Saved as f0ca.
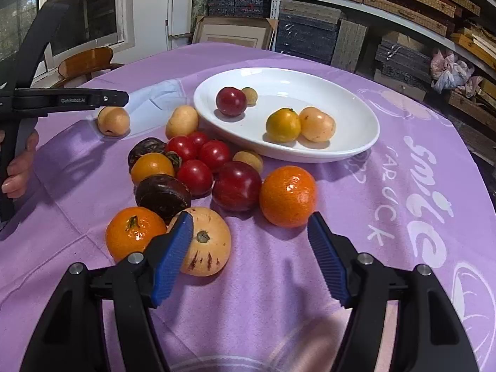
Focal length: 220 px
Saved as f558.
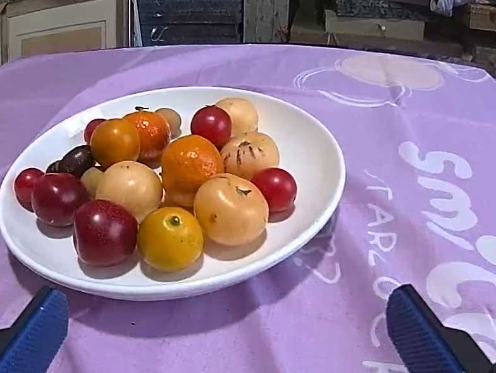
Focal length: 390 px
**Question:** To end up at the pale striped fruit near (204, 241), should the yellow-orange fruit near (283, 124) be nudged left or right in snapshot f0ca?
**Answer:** left

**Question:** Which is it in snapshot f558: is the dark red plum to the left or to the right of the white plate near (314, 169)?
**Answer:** left

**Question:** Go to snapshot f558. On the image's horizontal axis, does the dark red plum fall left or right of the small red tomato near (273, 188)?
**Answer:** left

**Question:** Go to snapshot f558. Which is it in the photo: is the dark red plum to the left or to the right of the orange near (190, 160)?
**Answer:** left

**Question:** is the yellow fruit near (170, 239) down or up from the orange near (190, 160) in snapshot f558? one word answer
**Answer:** down

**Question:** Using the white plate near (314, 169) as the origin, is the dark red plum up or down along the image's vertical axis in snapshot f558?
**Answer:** down

